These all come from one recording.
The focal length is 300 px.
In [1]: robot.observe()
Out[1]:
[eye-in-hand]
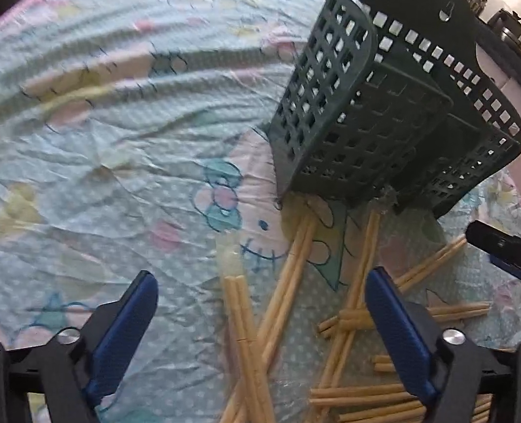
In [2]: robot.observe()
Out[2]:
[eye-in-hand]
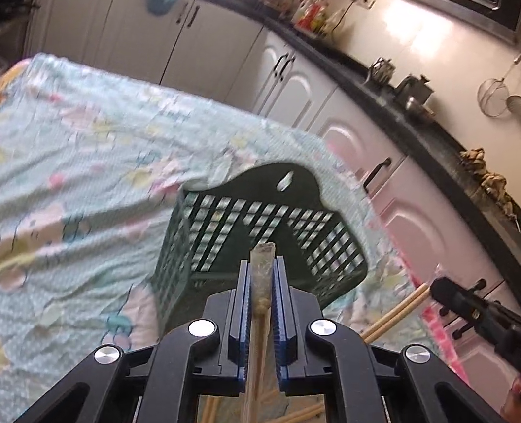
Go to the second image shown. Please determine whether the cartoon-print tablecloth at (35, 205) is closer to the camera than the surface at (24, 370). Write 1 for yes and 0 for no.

0

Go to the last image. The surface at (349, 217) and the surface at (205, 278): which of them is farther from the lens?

Looks like the surface at (349, 217).

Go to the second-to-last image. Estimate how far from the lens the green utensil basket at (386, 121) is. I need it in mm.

It's about 145 mm away.

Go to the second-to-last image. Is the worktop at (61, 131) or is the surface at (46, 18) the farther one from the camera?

My answer is the surface at (46, 18).

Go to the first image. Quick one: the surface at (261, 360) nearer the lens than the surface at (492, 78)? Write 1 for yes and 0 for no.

1

